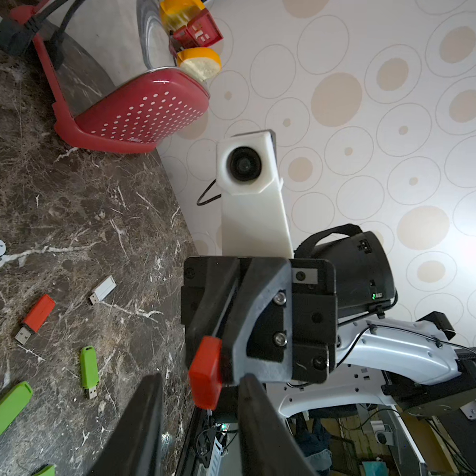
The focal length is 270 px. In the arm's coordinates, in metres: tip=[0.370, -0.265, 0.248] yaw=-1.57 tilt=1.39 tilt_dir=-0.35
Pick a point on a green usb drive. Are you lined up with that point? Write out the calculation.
Green usb drive: pixel (7, 409)
Spot straight below the gripper: (198, 389)
Error right in the picture ~ 0.066 m (as if seen from straight overhead; perspective puts the point's pixel left of the landing spot)
Error up in the picture ~ 0.023 m (as if seen from straight overhead; perspective puts the point's pixel below the landing spot)
Picture right, in the arm's axes = (cos(yaw), sin(yaw)) = (cos(-1.57), sin(-1.57)) = (0.001, -1.000)
Picture up, in the arm's axes = (-sin(yaw), cos(yaw)) = (1.000, 0.001)
Move = error right * picture right + error up * picture up = 0.066 * (0.001, -1.000) + 0.023 * (1.000, 0.001) = (0.023, -0.066) m
New position = tip + move = (0.370, -0.265) + (0.023, -0.066) = (0.393, -0.331) m
Distance to move = sqrt(0.023**2 + (-0.066)**2) = 0.070 m
Lined up (within 0.02 m)? 0.070 >= 0.02, so no
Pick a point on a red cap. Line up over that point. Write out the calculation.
Red cap: pixel (206, 380)
Spot straight below the gripper: (198, 389)
Error right in the picture ~ -0.006 m (as if seen from straight overhead; perspective puts the point's pixel right of the landing spot)
Error up in the picture ~ 0.001 m
Picture right, in the arm's axes = (cos(yaw), sin(yaw)) = (cos(-1.57), sin(-1.57)) = (0.001, -1.000)
Picture up, in the arm's axes = (-sin(yaw), cos(yaw)) = (1.000, 0.001)
Move = error right * picture right + error up * picture up = -0.006 * (0.001, -1.000) + 0.001 * (1.000, 0.001) = (0.001, 0.006) m
New position = tip + move = (0.370, -0.265) + (0.001, 0.006) = (0.371, -0.259) m
Distance to move = sqrt(0.001**2 + 0.006**2) = 0.006 m
Lined up before the move (within 0.02 m)? 0.006 < 0.02, so yes
